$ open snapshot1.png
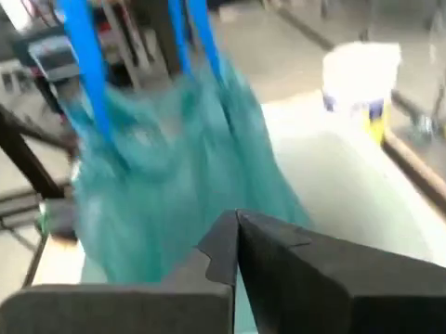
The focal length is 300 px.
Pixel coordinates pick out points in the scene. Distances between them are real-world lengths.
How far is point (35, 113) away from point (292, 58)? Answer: 2.56 m
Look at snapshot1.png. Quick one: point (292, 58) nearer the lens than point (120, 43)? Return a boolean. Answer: false
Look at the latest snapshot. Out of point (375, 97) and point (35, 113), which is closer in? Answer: point (375, 97)
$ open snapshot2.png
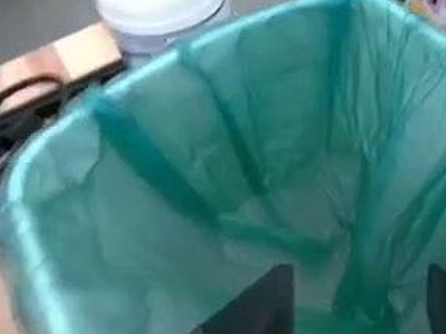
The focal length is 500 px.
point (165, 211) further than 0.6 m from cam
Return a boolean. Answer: false
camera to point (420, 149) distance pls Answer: 0.23 m
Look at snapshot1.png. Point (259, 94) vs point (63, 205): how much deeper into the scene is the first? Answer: 1.87 m
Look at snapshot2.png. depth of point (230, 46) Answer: 0.23 m
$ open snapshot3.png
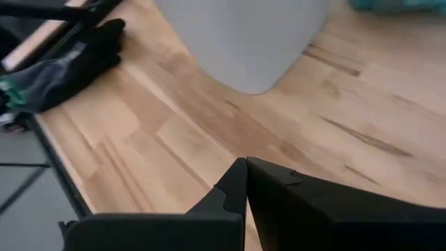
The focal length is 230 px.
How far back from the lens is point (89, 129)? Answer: 0.39 m
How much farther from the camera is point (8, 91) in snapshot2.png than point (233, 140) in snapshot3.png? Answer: 0.38 m
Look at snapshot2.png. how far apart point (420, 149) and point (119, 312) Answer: 0.15 m
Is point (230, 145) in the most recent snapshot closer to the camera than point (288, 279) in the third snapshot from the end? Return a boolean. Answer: false
